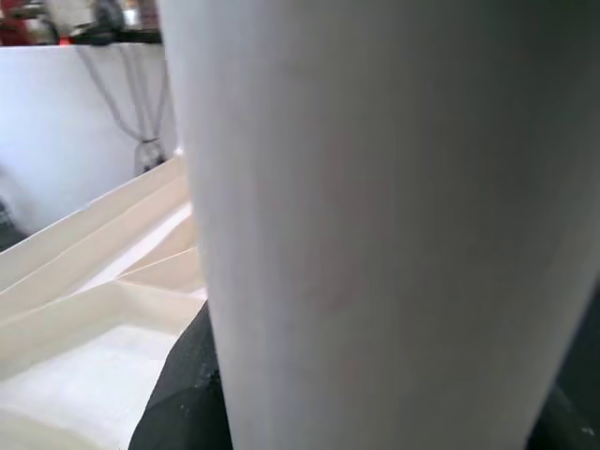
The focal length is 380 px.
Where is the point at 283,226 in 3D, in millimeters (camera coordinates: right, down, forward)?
(-2, 1, 50)

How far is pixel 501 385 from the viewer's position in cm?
5.8

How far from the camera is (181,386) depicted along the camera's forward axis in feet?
0.20

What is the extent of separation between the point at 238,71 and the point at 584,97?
0.130ft

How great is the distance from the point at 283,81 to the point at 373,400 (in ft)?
0.16

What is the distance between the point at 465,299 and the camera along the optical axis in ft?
0.17

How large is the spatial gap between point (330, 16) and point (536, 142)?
1.08 inches

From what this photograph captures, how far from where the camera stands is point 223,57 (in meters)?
0.05

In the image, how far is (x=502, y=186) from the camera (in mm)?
45

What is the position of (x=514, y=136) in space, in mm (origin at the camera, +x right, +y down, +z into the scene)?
(24, -10, 43)

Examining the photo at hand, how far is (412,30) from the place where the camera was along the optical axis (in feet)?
0.13

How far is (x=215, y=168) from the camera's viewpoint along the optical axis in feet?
0.17

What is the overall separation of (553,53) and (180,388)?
6.8 centimetres

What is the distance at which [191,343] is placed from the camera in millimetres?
68

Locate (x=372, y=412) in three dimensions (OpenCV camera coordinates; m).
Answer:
(0.011, 0.030, 0.059)

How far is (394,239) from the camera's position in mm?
48
